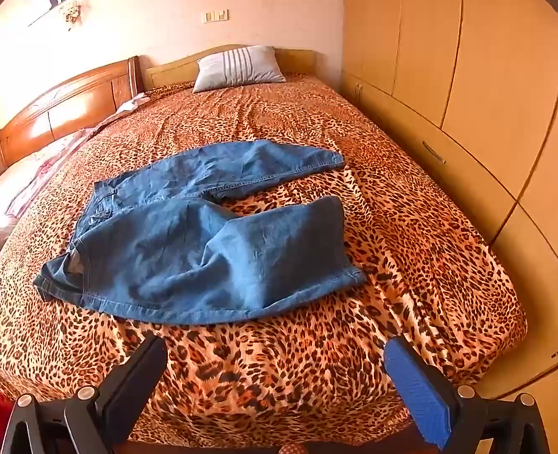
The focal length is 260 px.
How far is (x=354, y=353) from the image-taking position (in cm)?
24.4

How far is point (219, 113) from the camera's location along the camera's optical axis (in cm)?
89.7

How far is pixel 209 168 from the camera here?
1.672 ft

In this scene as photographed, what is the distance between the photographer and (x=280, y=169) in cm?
51.7

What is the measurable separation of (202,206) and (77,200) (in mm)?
429

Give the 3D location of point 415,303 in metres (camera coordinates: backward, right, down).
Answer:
(-0.281, 0.172, 0.091)

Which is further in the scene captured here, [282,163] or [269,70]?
[269,70]

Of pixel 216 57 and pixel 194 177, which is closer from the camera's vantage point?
pixel 194 177

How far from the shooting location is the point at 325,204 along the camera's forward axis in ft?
1.09

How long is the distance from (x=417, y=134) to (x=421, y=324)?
3.001ft

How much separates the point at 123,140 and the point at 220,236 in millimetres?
771

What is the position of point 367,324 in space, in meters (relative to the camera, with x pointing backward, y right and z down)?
(-0.269, 0.103, 0.109)

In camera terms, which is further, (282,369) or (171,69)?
(171,69)

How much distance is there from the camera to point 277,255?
290 mm

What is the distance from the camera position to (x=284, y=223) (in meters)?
0.31

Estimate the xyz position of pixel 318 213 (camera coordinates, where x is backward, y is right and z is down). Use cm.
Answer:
(-32.3, 5.0, -1.7)

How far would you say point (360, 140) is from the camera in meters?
0.69

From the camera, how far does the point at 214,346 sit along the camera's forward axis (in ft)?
0.82

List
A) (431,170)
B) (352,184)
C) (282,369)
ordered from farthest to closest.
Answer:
(431,170)
(352,184)
(282,369)

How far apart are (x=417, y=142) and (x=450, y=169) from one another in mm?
244

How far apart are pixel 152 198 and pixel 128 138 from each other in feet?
1.79

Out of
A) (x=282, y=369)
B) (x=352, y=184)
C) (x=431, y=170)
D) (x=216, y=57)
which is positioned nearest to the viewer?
(x=282, y=369)

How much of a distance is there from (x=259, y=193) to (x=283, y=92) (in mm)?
914
